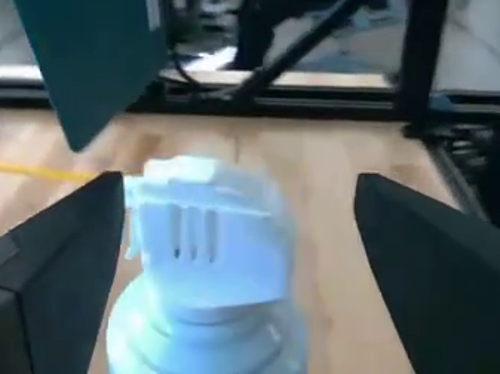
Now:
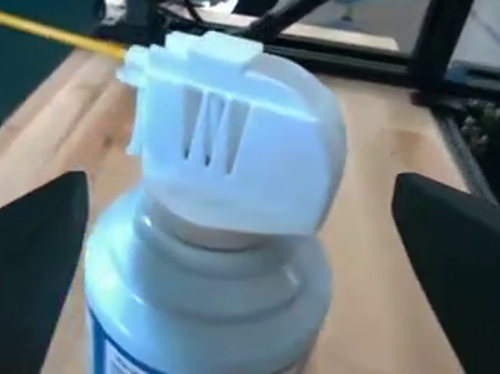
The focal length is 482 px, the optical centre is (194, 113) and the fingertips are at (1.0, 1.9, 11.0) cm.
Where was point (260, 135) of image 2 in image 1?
[230, 231]
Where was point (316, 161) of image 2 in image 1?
[272, 244]
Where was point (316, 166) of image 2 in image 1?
[273, 249]
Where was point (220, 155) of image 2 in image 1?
[203, 250]
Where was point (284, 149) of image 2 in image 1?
[247, 238]
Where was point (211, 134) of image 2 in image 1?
[193, 236]
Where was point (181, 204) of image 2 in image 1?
[179, 292]
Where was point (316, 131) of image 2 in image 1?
[269, 222]
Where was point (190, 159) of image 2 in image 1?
[180, 257]
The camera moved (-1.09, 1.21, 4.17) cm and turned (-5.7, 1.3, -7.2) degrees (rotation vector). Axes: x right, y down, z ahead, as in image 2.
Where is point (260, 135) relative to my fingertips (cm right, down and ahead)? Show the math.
Match in image 1: (230, 231)
Lens distortion: small
Without the rotation = (230, 231) rotated by (5.7, -1.3, 7.2) degrees = (207, 184)
Shift in x = 207 - 260 = -53 px
Pixels from centre = 207 - 194 = 13 px
Depth = (focal length * move right - pixels from centre * move ahead) / shift = (482 * (-1.09) - 13 * 4.17) / (-53) = (-525.38 - 54.21) / (-53) = -579.59 / (-53) = 10.9 cm
Right of the camera = (x - centre x) * depth / focal length = (260 - 194) * 10.9 / 482 = 1.5 cm
Down from the camera = (y - centre y) * depth / focal length = (135 - 113) * 10.9 / 482 = 0.5 cm
From the fingertips = (right, down, depth) - fingertips = (1.5, 0.5, 10.9) - (1.0, 1.9, 11.0) = (0.5, -1.4, -0.1) cm
Would the fingertips close on that exact spot? maybe
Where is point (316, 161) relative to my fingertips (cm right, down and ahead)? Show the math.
Match in image 1: (272, 244)
Lens distortion: small
Without the rotation = (272, 244) rotated by (5.7, -1.3, 7.2) degrees = (246, 201)
Shift in x = 246 - 316 = -70 px
Pixels from centre = 246 - 194 = 52 px
Depth = (focal length * move right - pixels from centre * move ahead) / shift = (482 * (-1.09) - 52 * 4.17) / (-70) = (-525.38 - 216.84) / (-70) = -742.22 / (-70) = 10.6 cm
Right of the camera = (x - centre x) * depth / focal length = (316 - 194) * 10.6 / 482 = 2.7 cm
Down from the camera = (y - centre y) * depth / focal length = (161 - 113) * 10.6 / 482 = 1.1 cm
From the fingertips = (right, down, depth) - fingertips = (2.7, 1.1, 10.6) - (1.0, 1.9, 11.0) = (1.7, -0.8, -0.4) cm
Would the fingertips close on that exact spot? yes
